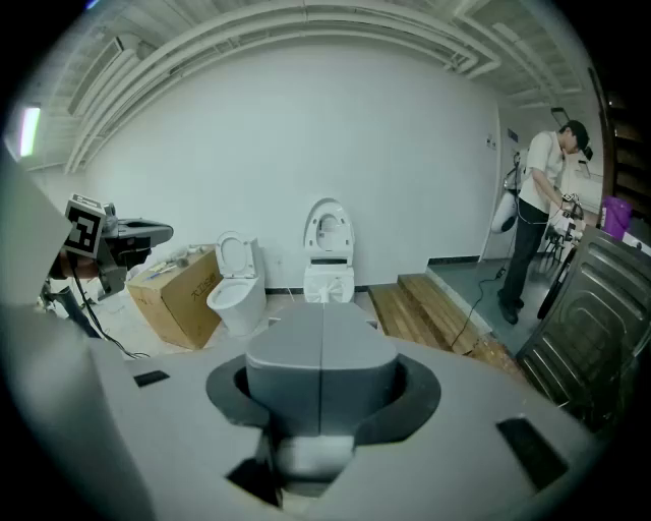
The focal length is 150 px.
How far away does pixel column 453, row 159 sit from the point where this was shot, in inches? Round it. Its depth is about 44 inches.
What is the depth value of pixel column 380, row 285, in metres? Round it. 1.68 metres from the camera.
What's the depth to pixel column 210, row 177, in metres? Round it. 1.14 metres, roughly.
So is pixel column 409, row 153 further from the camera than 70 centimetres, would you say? yes
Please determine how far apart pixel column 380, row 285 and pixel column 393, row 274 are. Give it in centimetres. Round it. Somewhere around 19 centimetres.
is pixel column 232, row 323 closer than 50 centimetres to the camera no
